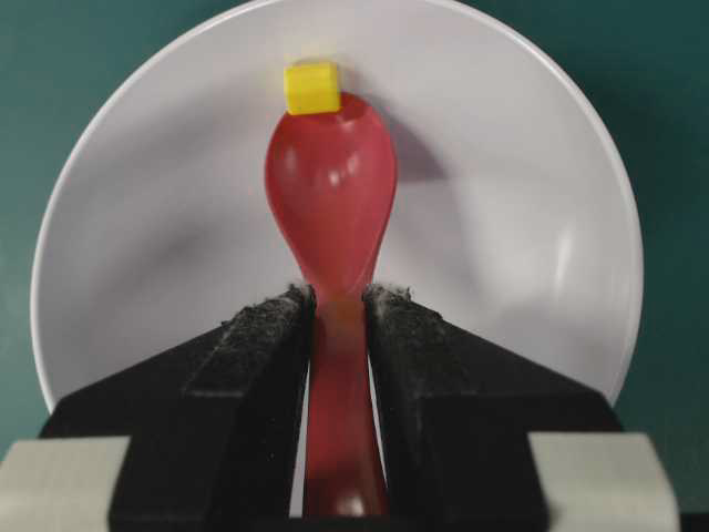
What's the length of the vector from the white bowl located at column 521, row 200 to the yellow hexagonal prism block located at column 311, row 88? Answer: The yellow hexagonal prism block located at column 311, row 88 lies at a distance from the white bowl located at column 521, row 200 of about 6.7 centimeters.
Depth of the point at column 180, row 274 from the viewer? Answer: In camera coordinates, the point at column 180, row 274 has a depth of 22.7 centimeters.
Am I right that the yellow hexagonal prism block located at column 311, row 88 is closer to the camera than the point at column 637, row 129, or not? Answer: yes
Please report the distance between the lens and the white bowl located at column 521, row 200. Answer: Along the camera's viewing axis, the white bowl located at column 521, row 200 is 20.7 centimeters out.
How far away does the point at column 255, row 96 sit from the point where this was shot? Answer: Looking through the camera, the point at column 255, row 96 is about 21.4 centimeters away.
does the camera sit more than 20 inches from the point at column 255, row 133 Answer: no
